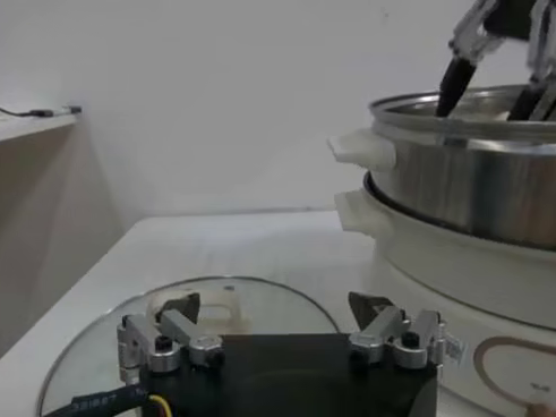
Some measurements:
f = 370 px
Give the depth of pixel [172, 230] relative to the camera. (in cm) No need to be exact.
roughly 65 cm

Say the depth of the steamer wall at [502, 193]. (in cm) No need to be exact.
roughly 23 cm

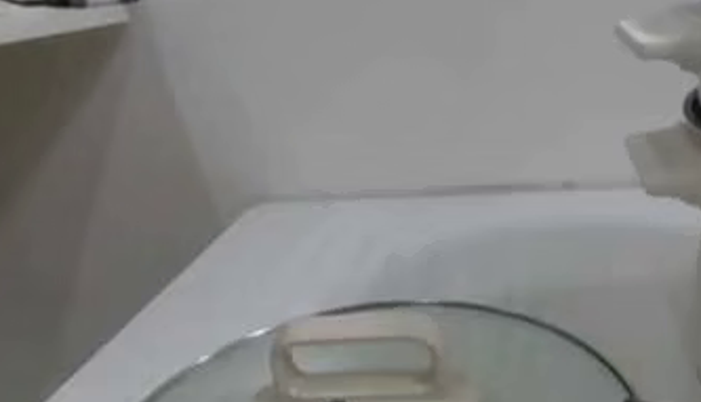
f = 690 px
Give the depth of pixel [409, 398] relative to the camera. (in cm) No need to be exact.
roughly 33 cm

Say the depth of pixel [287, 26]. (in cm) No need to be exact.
roughly 69 cm

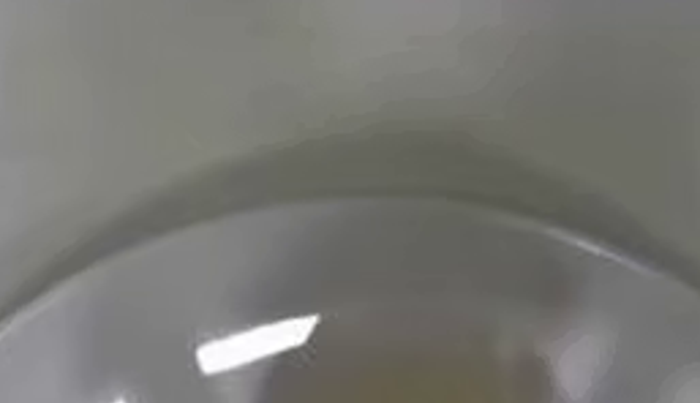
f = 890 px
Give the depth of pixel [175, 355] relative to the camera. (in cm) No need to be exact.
roughly 23 cm

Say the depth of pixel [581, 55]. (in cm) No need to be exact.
roughly 26 cm

